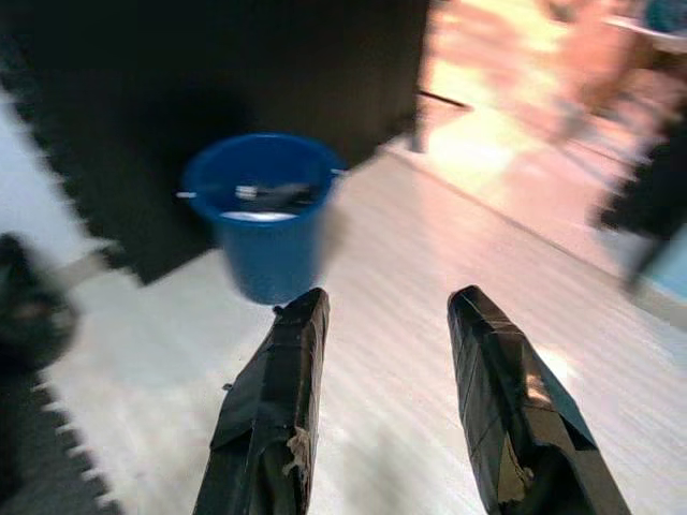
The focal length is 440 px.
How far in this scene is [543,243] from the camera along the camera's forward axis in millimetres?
1083

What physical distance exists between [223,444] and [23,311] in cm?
93.0

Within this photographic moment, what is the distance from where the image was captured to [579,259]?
3.442ft

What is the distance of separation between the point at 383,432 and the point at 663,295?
65.2 centimetres

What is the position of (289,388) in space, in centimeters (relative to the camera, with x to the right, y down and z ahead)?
(-0.9, 2.2, 6.9)

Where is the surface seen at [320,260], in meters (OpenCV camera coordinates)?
(-0.054, 0.022, 1.019)

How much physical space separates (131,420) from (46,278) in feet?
1.137

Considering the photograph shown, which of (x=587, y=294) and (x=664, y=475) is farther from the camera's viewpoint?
(x=587, y=294)

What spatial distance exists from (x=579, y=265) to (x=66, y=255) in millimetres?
1151

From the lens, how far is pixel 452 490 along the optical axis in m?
0.704

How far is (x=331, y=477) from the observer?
2.336ft

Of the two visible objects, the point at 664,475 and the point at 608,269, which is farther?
the point at 608,269

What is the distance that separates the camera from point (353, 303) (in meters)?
0.944

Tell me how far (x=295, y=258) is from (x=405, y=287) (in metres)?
0.276

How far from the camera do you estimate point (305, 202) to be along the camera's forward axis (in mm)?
872

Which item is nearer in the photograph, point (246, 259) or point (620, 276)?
point (246, 259)

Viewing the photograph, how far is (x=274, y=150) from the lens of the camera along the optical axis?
3.008ft

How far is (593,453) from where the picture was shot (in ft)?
0.216

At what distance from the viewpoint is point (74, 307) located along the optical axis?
0.919 meters

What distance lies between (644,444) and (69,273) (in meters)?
1.164

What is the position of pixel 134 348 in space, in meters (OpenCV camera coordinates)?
(-0.418, 0.195, 0.871)
